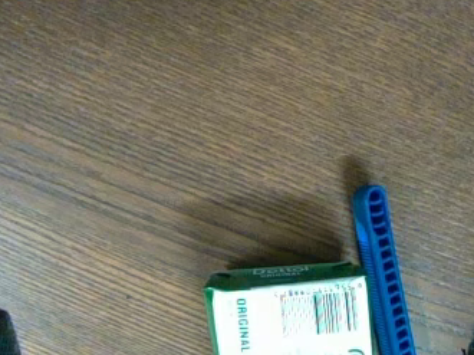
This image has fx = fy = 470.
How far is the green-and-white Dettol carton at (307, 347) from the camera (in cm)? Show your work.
Physical size ~ 5.2 cm
Endpoints: (216, 354), (370, 343)
Size in the image = sqrt((370 - 216)**2 + (354 - 343)**2) = 154 px
Distance from the camera = focal length * physical size / size in the image = 470 * 5.2 / 154 = 15.9 cm
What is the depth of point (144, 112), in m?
0.183
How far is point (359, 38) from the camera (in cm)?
18.3
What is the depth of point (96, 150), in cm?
18.3
